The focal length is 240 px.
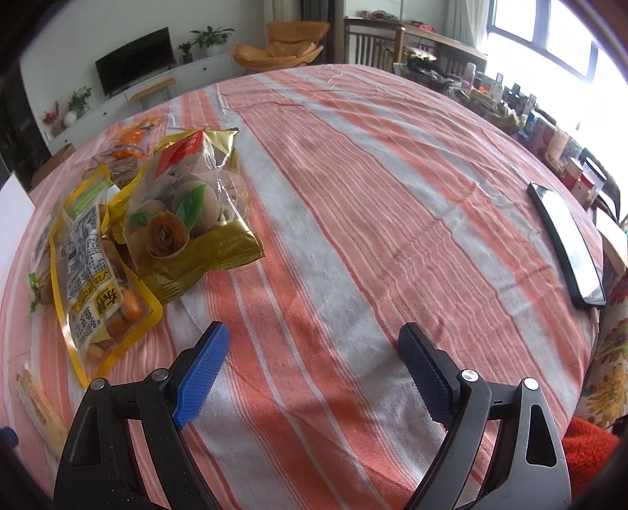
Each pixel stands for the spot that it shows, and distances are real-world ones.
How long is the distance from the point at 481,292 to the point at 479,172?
16.2 centimetres

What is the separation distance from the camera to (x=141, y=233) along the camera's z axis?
4.20 inches

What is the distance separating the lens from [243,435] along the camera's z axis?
3.82 inches

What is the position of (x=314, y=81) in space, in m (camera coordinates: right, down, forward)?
(0.010, -0.360, 0.386)

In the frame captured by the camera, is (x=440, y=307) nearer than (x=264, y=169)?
Yes

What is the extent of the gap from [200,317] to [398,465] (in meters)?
0.139

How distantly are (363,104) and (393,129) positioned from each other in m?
0.094

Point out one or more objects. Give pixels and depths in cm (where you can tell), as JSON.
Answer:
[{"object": "gold pastry bag", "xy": [188, 220], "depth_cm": 10.6}, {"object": "phone", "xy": [565, 243]}]

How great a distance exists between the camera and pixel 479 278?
0.139 meters

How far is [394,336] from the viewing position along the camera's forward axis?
0.402 ft

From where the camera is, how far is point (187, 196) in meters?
0.107

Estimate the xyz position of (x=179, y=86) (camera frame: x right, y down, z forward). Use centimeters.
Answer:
(-137.3, -188.2, 181.9)

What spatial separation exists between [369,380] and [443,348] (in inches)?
1.79

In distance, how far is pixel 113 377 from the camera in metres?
0.106

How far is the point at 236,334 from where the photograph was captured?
12.8 cm

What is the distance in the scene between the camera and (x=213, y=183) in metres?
0.114

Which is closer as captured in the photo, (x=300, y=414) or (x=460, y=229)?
(x=300, y=414)
